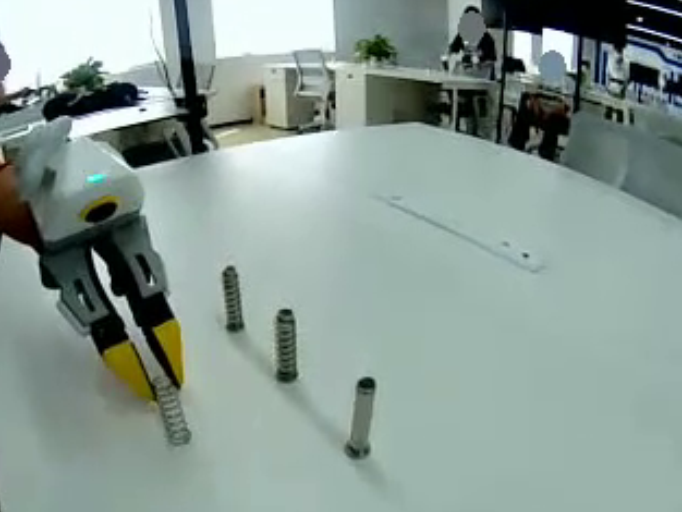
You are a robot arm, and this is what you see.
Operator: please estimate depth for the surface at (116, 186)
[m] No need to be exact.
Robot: 0.27
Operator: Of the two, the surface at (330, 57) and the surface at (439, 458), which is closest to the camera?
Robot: surface at (439, 458)
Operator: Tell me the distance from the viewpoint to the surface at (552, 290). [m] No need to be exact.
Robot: 0.49
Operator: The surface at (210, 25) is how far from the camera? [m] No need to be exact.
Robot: 4.65
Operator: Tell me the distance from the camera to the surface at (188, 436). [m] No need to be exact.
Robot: 0.28
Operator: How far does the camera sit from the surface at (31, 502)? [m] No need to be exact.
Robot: 0.21
